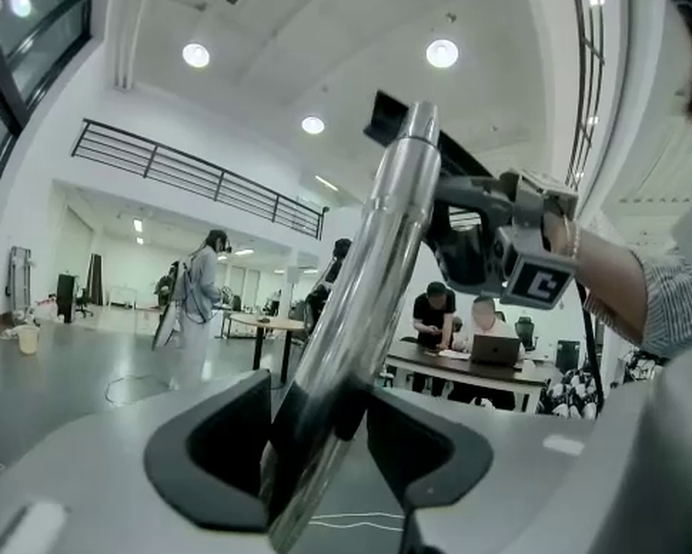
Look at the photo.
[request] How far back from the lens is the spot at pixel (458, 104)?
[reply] 3.98 m.
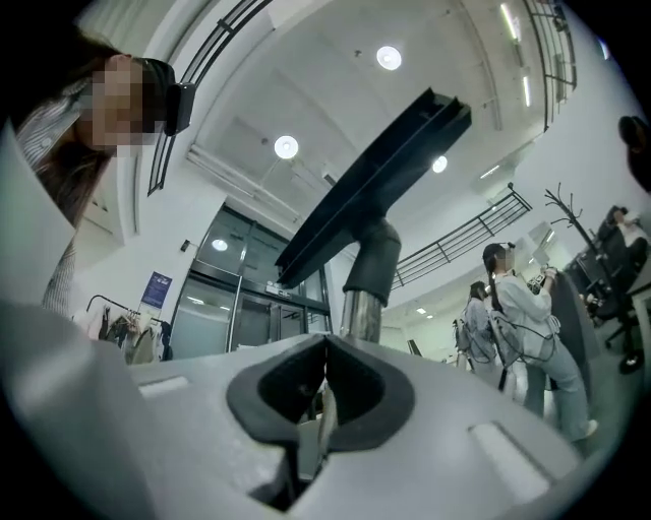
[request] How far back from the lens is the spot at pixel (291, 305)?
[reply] 3.45 m.
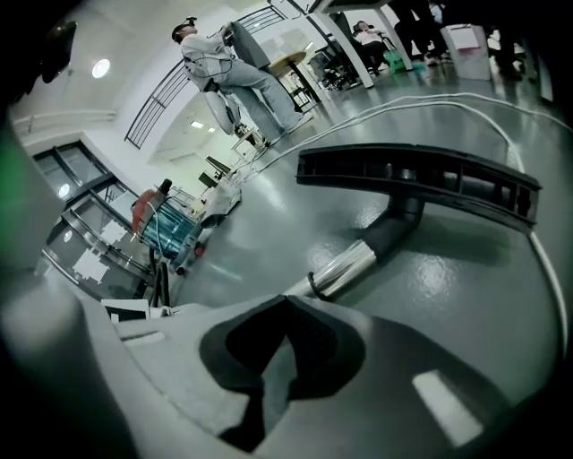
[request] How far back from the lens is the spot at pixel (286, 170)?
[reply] 0.50 m.
